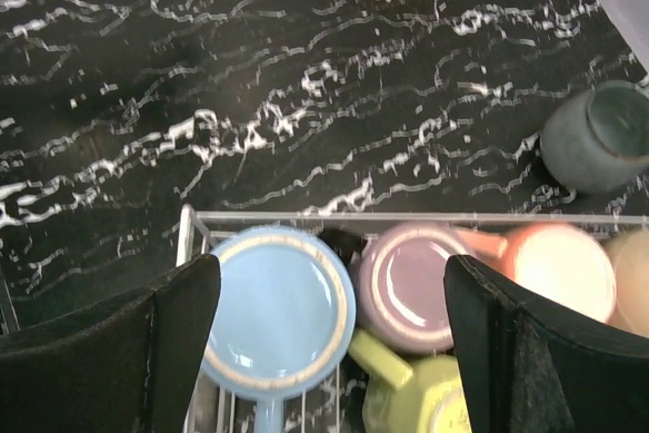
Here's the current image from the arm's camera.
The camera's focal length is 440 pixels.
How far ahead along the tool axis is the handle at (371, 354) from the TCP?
Roughly 26 mm
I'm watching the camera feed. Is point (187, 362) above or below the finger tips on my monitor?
Below
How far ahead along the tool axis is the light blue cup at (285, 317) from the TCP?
Roughly 36 mm
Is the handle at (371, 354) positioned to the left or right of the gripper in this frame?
Right
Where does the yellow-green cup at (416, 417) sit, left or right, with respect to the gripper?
Right
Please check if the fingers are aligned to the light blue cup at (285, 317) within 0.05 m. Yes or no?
No
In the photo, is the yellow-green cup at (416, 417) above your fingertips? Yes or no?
No
